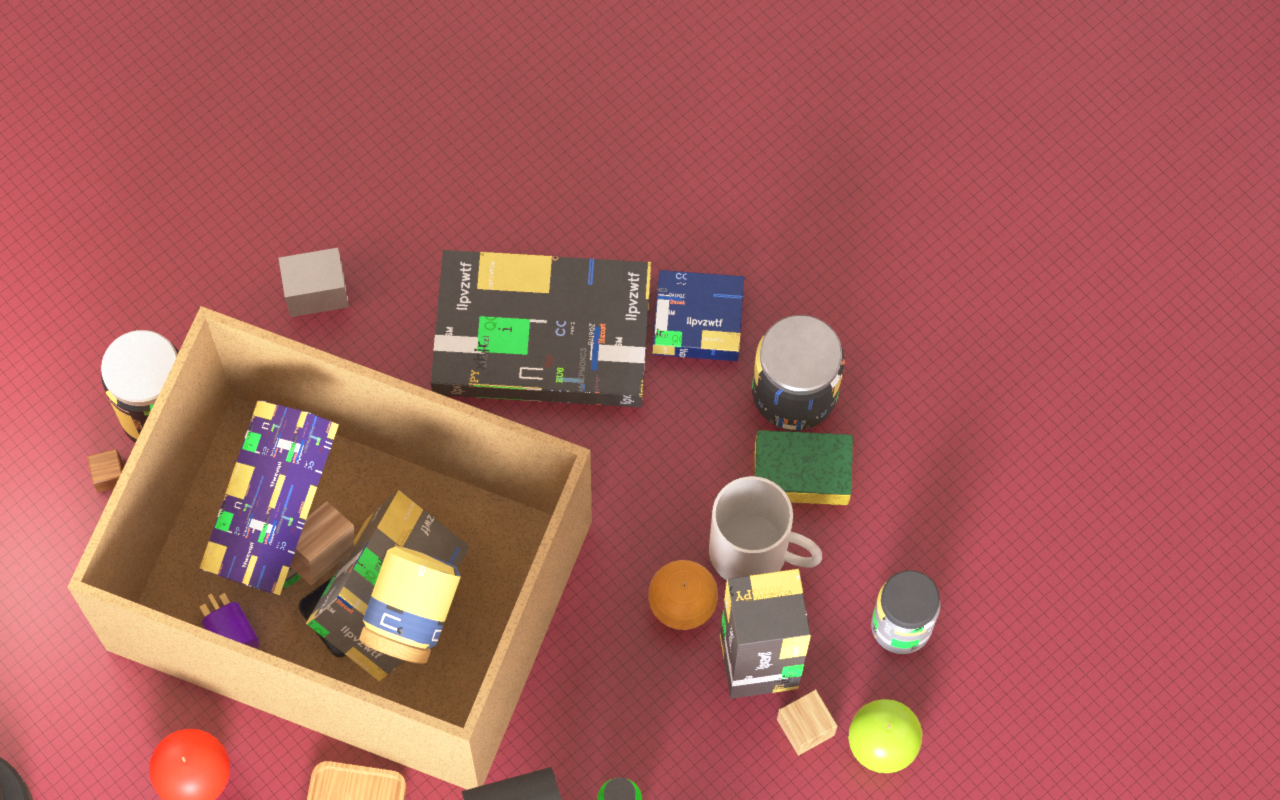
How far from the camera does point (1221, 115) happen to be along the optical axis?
10.196 feet

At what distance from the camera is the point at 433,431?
111.75 inches

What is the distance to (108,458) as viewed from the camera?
293.2 cm

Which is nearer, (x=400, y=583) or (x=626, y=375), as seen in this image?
(x=400, y=583)

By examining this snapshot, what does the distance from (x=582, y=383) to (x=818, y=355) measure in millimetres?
248

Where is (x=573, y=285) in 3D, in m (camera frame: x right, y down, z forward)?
(-0.068, -0.118, 2.997)

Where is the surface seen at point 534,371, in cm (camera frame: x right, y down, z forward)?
(-10.7, -2.9, 296.4)

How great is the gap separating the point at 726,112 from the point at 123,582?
81.3 centimetres

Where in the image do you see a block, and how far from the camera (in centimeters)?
(313,282), 297.4 centimeters

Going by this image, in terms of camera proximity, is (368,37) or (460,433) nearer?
(460,433)

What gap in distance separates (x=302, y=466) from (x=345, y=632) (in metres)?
0.163

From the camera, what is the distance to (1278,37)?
314.0cm

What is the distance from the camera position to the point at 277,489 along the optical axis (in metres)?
2.744

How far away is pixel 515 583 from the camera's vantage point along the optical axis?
114.91 inches

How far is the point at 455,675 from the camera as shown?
2.886 m

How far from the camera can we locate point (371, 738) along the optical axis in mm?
2798

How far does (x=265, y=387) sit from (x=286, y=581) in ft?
0.641
